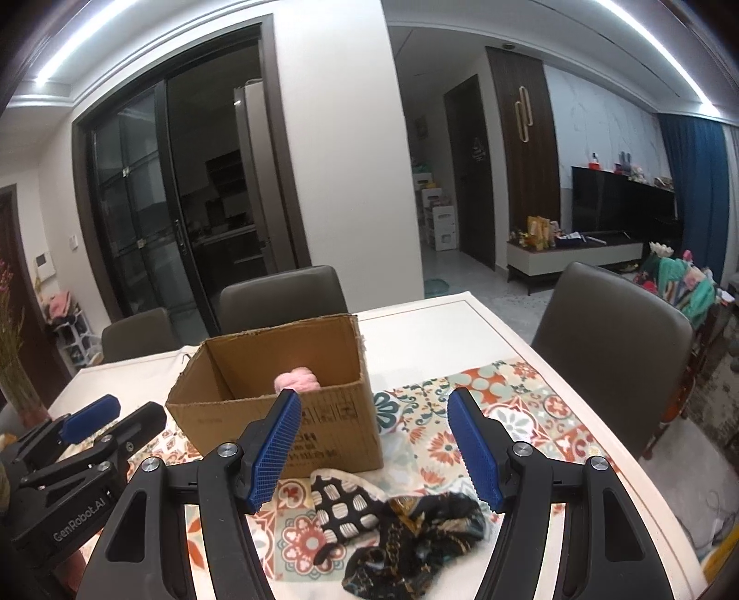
Is point (288, 284) or is point (501, 246) the farther one from the camera?
Answer:
Point (501, 246) is the farther one.
Is point (604, 255) or is point (262, 309) the farther one from the camera?
Answer:
Point (604, 255) is the farther one.
Is point (393, 314) or is point (254, 135) the farther one from the camera?
Answer:
Point (254, 135) is the farther one.
Calculate the distance from point (501, 246) to point (604, 255). I need it in cm. No need to be exact.
Answer:
Just about 114 centimeters.
